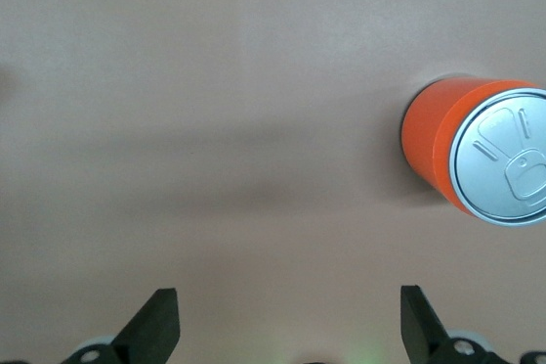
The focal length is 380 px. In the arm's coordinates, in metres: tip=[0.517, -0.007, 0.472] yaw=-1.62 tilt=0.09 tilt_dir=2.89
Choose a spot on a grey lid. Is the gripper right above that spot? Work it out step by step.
Grey lid: at (520, 158)
Where the gripper would land: (310, 132)
Gap right in the picture ~ 0.245 m
Gap up in the picture ~ -0.002 m
Picture right, in the arm's axes = (cos(yaw), sin(yaw)) = (cos(-1.62), sin(-1.62)) = (-0.049, -0.999)
Picture up, in the arm's axes = (-sin(yaw), cos(yaw)) = (0.999, -0.049)
Move = gap right * picture right + gap up * picture up = 0.245 * (-0.049, -0.999) + (-0.002) * (0.999, -0.049) = (-0.014, -0.245) m
New position = tip + move = (0.517, -0.007) + (-0.014, -0.245) = (0.503, -0.252) m
Length of the move = sqrt((-0.014)**2 + (-0.245)**2) = 0.245 m
Lined up (within 0.02 m)? 0.245 >= 0.02, so no
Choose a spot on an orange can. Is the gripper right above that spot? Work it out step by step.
Orange can: at (500, 145)
Where the gripper would land: (310, 132)
Gap right in the picture ~ 0.222 m
Gap up in the picture ~ 0.013 m (as if seen from straight overhead; perspective puts the point's pixel below the landing spot)
Picture right, in the arm's axes = (cos(yaw), sin(yaw)) = (cos(-1.62), sin(-1.62)) = (-0.049, -0.999)
Picture up, in the arm's axes = (-sin(yaw), cos(yaw)) = (0.999, -0.049)
Move = gap right * picture right + gap up * picture up = 0.222 * (-0.049, -0.999) + 0.013 * (0.999, -0.049) = (0.002, -0.222) m
New position = tip + move = (0.517, -0.007) + (0.002, -0.222) = (0.519, -0.229) m
Length of the move = sqrt(0.002**2 + (-0.222)**2) = 0.222 m
Lined up (within 0.02 m)? 0.222 >= 0.02, so no
